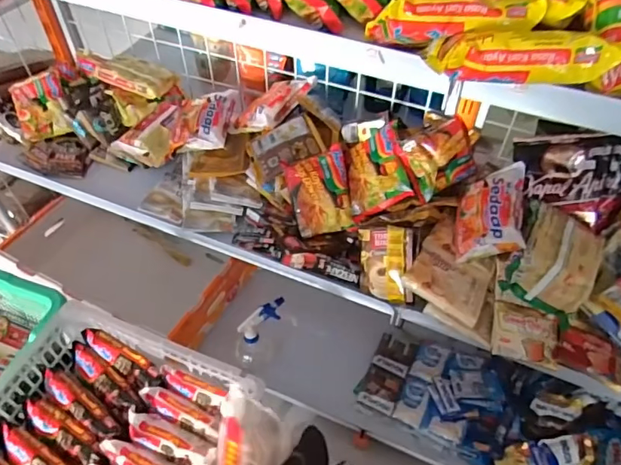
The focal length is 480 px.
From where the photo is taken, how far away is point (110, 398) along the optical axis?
2.092 feet

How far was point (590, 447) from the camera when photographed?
91.0cm

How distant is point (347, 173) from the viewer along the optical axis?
2.550ft

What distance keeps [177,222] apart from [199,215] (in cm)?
5.0

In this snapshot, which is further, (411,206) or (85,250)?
(85,250)

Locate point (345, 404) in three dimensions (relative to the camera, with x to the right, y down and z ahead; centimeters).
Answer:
(8.0, 39.2, 110.3)

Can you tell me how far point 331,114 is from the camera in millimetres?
821

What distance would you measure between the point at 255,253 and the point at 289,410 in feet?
1.577

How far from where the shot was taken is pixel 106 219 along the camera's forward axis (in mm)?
1311

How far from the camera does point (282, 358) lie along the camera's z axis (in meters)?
1.115

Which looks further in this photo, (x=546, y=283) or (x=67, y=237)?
(x=67, y=237)

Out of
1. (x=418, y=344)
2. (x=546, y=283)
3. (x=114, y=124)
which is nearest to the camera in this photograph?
(x=546, y=283)

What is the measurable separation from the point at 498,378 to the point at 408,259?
461mm

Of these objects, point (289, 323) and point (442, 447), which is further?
point (289, 323)

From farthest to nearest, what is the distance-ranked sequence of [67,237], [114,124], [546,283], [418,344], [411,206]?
[67,237], [418,344], [114,124], [411,206], [546,283]

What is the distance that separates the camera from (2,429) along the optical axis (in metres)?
0.608

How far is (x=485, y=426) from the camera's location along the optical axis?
953 mm

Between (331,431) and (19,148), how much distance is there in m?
0.908

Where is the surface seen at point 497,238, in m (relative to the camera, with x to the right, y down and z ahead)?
(0.265, 0.009, 0.685)

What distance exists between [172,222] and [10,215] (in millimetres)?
527

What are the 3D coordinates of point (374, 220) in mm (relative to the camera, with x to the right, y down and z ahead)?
(98, -18, 743)

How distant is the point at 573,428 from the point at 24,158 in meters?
1.162

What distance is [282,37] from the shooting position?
0.486m
